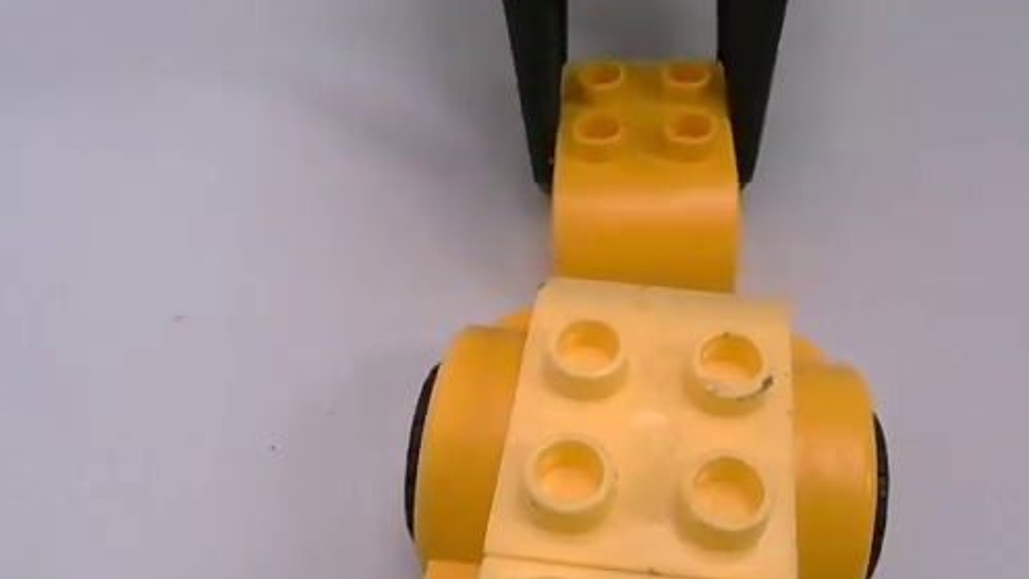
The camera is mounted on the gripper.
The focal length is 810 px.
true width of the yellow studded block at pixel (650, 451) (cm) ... 3.1
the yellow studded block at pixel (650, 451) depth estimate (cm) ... 8.7
